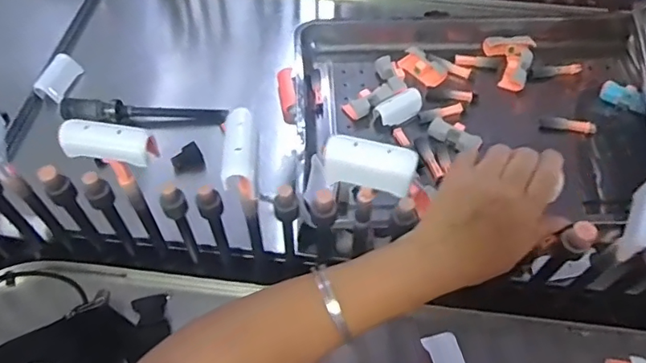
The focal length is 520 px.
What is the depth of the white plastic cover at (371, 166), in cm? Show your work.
Edge pixels: (322, 156), (416, 173)
Physical size ≈ 7.9 cm
Size in pixels = √((416 - 322)² + (173 - 156)²) = 96 px
Depth = focal length × physical size / size in pixels = 520 × 7.9 / 96 = 42.8 cm
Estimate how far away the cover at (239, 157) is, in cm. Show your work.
Edge pixels: (238, 107), (235, 186)
Physical size ≈ 6.7 cm
Size in pixels = √((238 - 235)² + (186 - 107)²) = 79 px
Depth = focal length × physical size / size in pixels = 520 × 6.7 / 79 = 44.1 cm
